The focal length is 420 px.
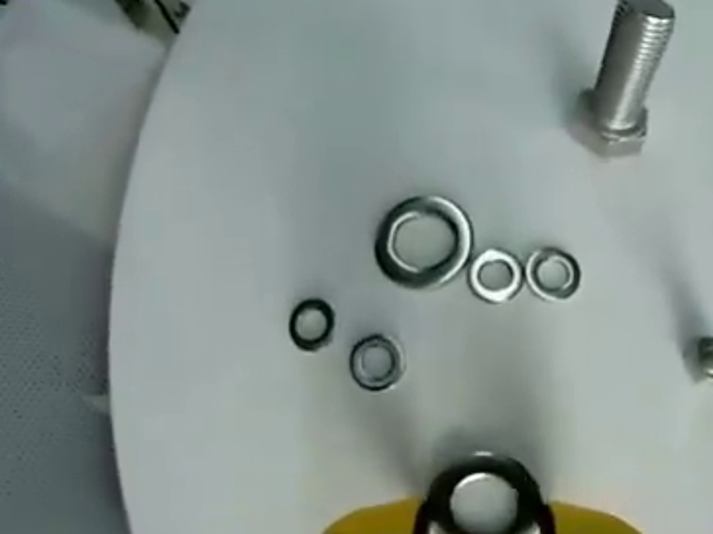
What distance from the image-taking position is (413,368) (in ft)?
0.432

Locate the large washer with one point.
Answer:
(438, 511)

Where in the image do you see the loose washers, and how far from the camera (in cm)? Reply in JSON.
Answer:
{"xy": [425, 238], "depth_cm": 14.7}

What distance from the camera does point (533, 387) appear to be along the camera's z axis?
117 millimetres

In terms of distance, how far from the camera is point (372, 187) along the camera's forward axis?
0.531 feet

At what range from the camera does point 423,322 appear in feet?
0.446

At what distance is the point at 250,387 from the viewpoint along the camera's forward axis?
0.148 m

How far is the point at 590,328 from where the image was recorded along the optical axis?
118 mm

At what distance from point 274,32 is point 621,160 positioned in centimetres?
21.4

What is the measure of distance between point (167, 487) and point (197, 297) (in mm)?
81

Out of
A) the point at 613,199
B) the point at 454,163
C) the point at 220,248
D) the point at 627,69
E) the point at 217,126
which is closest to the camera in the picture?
the point at 627,69

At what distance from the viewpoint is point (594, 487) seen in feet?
0.326

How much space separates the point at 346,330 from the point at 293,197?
0.207 feet

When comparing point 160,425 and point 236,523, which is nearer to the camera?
point 236,523

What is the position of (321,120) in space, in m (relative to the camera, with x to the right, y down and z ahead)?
(-0.019, -0.067, 0.185)

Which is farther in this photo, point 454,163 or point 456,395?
point 454,163

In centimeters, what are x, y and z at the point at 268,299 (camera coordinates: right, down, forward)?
(-3.4, 1.1, 15.8)

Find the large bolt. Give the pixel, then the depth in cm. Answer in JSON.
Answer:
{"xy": [631, 69], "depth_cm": 10.1}

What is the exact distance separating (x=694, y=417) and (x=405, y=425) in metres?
0.097

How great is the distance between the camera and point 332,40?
8.26 inches
